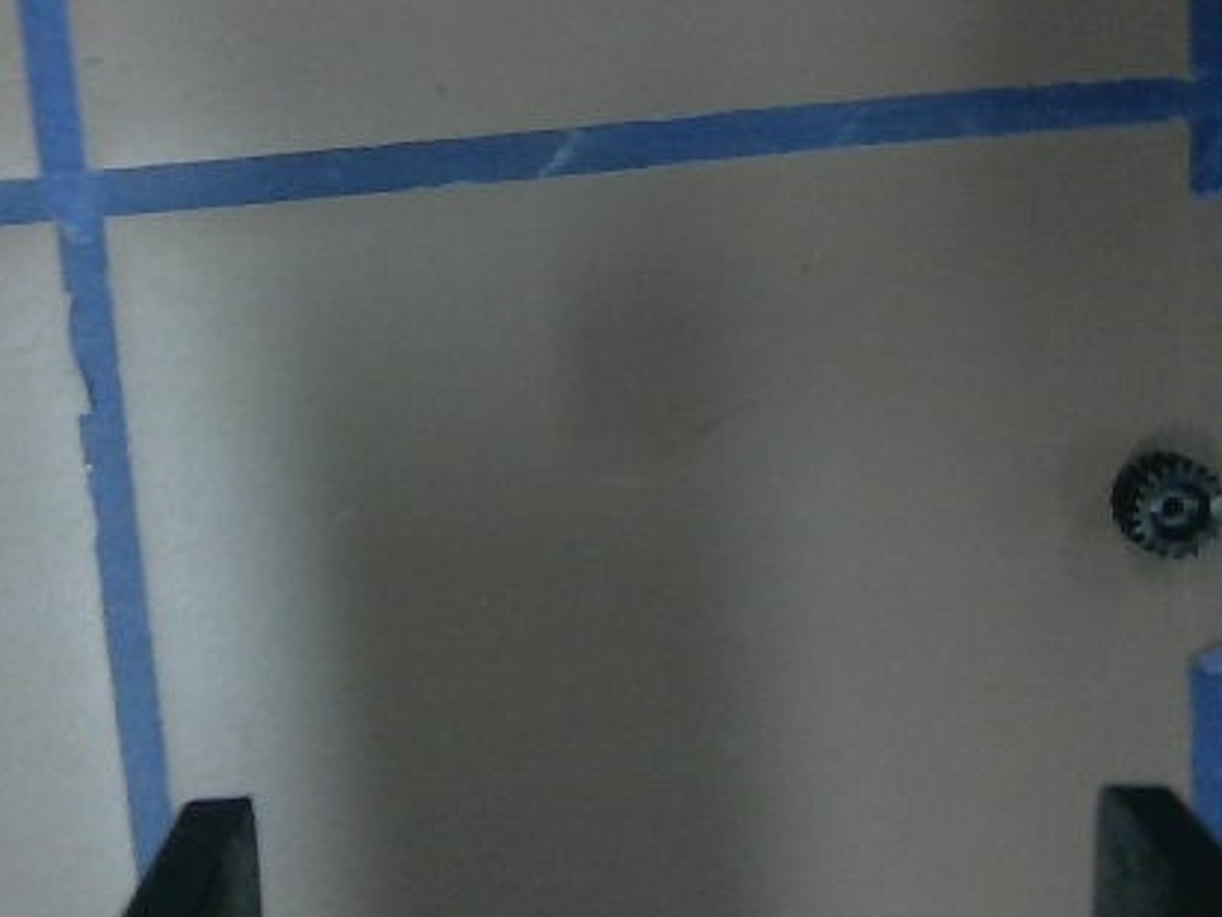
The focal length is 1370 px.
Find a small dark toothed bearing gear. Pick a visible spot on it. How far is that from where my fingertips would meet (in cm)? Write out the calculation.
Where the fingertips would meet: at (667, 819), depth ≈ 16.0 cm
Small dark toothed bearing gear: at (1167, 498), depth ≈ 29.0 cm
Ahead = object depth − fingertip depth = 29.0 − 16.0 = 13.0 cm
Right of the fingertips ≈ 11.6 cm
Down from the fingertips ≈ -2.1 cm
Straight-line distance = √(ahead² + right² + down²) = √(13.0² + 11.6² + (-2.1)²) = 17.5 cm
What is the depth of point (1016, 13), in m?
0.278
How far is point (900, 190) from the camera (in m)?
0.280
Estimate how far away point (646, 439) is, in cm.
28.6
